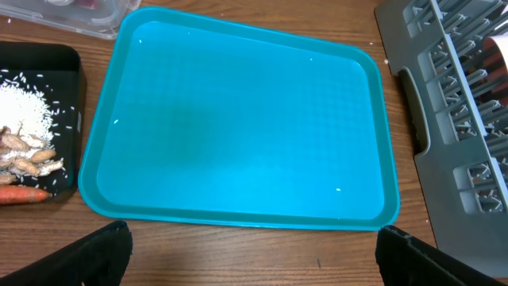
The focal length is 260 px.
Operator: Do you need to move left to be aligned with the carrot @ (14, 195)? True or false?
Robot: True.
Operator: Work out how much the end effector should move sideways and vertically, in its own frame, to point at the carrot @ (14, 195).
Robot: Move 23.6 centimeters to the left and 8.4 centimeters down.
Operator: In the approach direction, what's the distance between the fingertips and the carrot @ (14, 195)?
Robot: Around 13.2 centimeters to go.
